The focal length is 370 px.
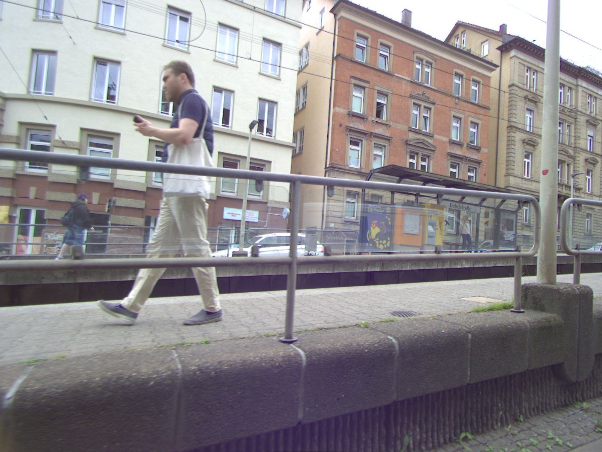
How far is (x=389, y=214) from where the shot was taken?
14253mm

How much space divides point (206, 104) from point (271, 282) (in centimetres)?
884

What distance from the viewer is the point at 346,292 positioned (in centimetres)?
1047

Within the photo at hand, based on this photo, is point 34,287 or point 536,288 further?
point 34,287

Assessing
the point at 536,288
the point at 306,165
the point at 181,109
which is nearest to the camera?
the point at 181,109

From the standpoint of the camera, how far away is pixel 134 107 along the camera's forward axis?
2.30 metres

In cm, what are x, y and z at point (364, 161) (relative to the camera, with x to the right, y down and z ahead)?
(425, -416, 2467)

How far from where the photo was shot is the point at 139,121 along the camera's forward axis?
2.39m

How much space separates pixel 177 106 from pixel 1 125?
2070 cm

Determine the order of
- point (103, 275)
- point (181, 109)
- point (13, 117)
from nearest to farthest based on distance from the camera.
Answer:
point (181, 109)
point (103, 275)
point (13, 117)

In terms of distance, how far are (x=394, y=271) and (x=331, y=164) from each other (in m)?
11.7

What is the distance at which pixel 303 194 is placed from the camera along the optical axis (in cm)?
2678

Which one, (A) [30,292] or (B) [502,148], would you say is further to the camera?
(B) [502,148]

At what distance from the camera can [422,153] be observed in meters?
27.2

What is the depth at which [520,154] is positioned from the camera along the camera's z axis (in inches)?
1250

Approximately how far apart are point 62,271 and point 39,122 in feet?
43.9

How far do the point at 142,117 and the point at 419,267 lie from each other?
12456 mm

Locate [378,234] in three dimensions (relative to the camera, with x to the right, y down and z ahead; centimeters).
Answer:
(298, 30, 1408)

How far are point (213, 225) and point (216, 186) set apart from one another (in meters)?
0.28

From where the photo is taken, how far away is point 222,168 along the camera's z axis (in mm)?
1972

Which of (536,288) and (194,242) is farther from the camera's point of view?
(536,288)

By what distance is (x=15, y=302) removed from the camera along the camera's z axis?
8443mm

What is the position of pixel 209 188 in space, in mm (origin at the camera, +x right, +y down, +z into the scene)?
(-591, -231, 2410)
